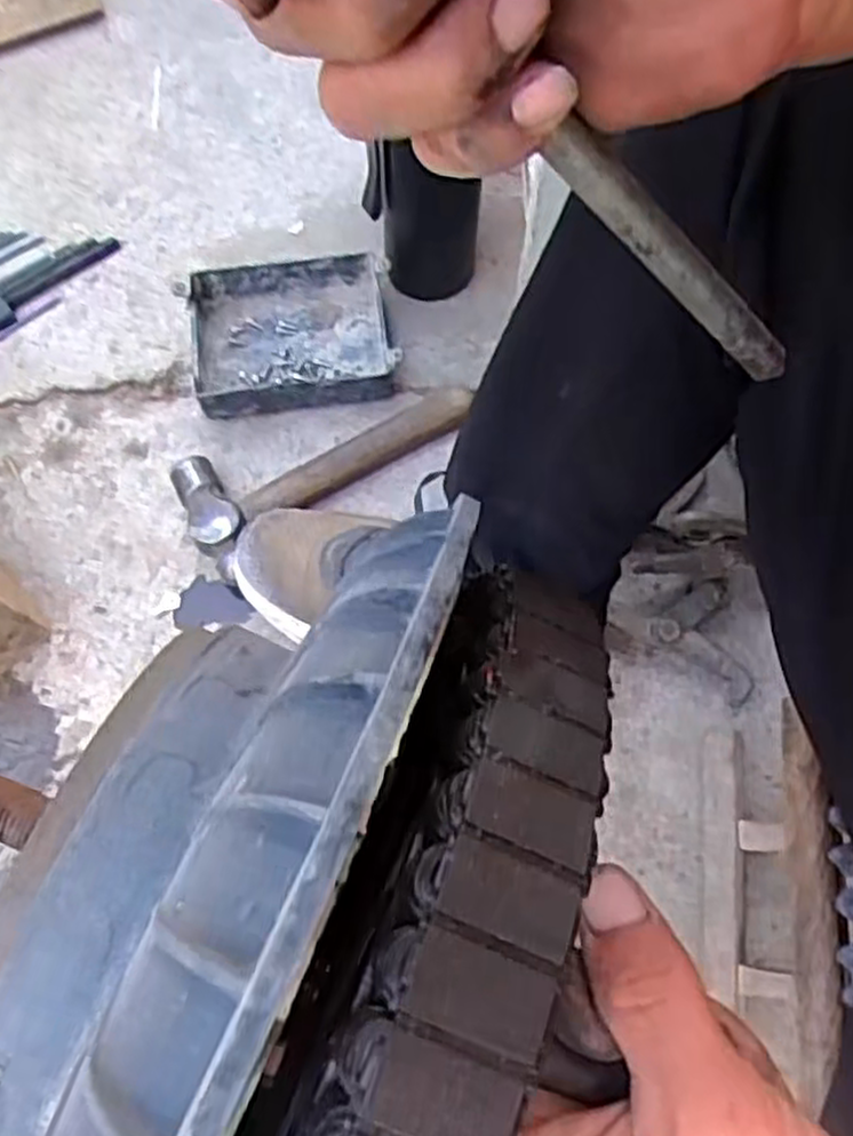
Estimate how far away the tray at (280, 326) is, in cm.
75.9
